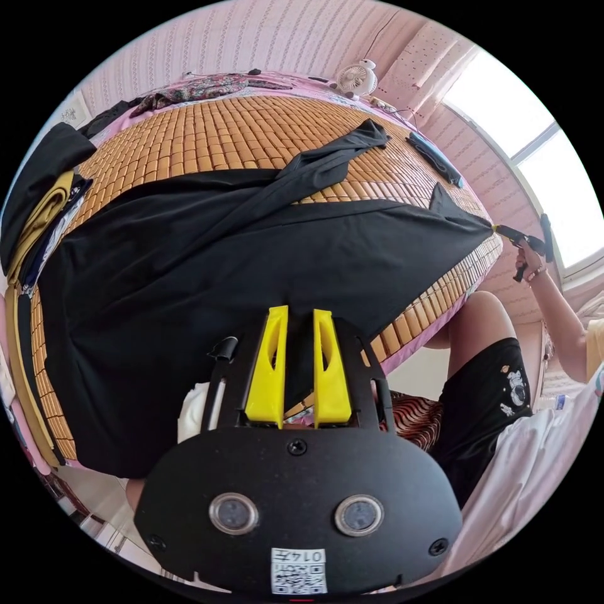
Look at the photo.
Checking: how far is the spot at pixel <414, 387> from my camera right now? Its depth is about 35 in.
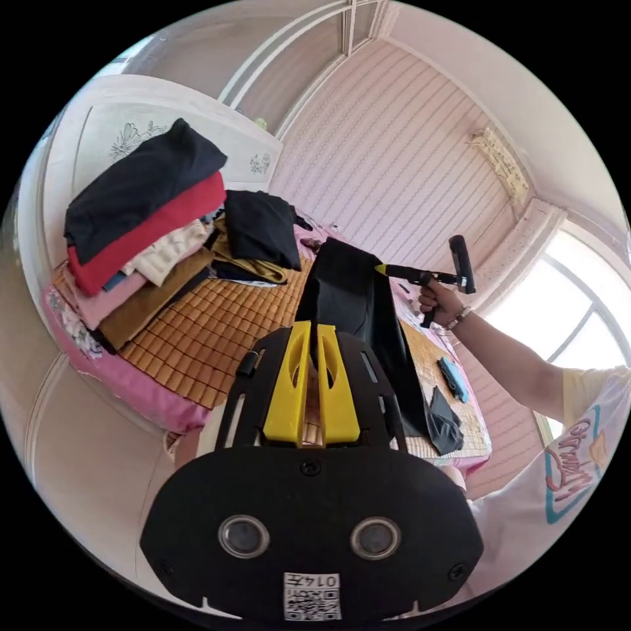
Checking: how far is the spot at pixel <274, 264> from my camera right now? Its depth is about 22 in.
